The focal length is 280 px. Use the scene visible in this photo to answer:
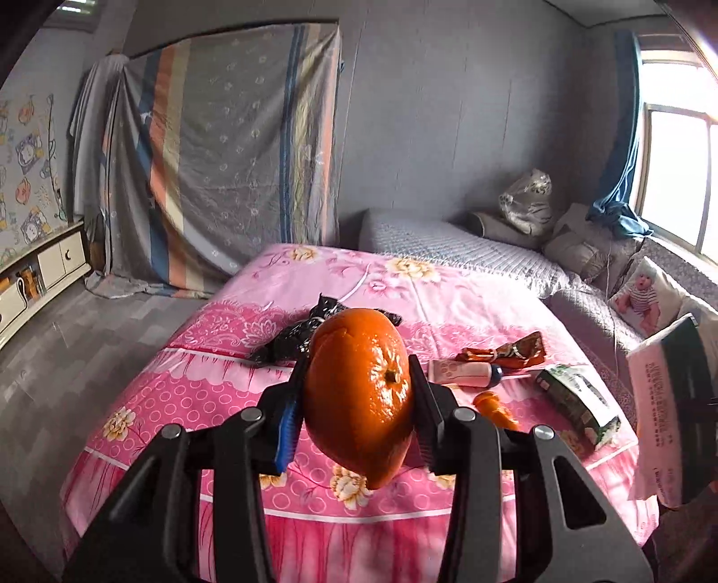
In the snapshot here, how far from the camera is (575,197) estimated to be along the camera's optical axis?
1835 millimetres

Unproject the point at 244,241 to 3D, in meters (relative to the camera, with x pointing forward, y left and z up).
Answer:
(1.437, 0.643, 0.283)

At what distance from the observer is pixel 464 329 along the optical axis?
0.442 meters

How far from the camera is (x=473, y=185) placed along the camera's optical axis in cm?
185.1

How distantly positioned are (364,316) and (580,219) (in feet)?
7.270

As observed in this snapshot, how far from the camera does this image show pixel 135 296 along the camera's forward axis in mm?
1315

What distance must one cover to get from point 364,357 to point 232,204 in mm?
1518

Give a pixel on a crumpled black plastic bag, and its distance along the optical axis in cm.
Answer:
(292, 337), 32.3 cm

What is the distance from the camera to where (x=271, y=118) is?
115.9 centimetres

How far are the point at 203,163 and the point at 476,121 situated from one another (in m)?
1.847

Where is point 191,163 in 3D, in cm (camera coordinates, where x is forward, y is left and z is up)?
(121.6, 93.8, 72.1)

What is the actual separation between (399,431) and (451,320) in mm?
410

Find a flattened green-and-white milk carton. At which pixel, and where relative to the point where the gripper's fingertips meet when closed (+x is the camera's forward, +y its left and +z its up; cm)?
(579, 399), offset (11.8, -28.3, -10.4)

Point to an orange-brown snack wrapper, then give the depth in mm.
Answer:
(507, 352), 348 mm

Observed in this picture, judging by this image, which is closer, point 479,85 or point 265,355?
point 265,355

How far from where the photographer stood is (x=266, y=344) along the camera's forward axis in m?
0.335

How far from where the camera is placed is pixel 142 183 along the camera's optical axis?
1.213 meters

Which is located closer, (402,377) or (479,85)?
(402,377)

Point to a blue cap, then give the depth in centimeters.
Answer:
(496, 375), 31.9 centimeters

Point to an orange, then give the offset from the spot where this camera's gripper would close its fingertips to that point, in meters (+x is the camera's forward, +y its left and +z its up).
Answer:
(359, 395), offset (-0.048, 0.000, 0.002)

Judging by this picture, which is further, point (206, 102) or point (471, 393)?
point (206, 102)

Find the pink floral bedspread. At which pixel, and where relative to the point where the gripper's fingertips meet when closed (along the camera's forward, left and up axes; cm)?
[250,399], offset (13.3, 11.7, -8.1)

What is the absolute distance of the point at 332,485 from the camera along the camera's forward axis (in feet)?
0.631
